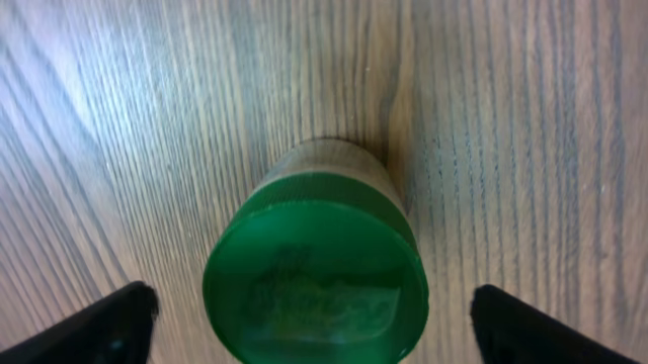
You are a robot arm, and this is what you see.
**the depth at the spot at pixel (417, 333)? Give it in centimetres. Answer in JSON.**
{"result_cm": 9.3}

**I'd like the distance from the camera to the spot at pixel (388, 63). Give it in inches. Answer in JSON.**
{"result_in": 6.0}

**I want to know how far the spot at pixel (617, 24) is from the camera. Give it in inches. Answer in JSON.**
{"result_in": 5.5}

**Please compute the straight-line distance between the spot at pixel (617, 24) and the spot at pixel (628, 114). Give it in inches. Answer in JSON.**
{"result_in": 1.6}

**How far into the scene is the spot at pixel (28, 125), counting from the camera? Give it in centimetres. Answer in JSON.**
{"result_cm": 17.4}

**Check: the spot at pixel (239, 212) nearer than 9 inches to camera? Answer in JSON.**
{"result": true}

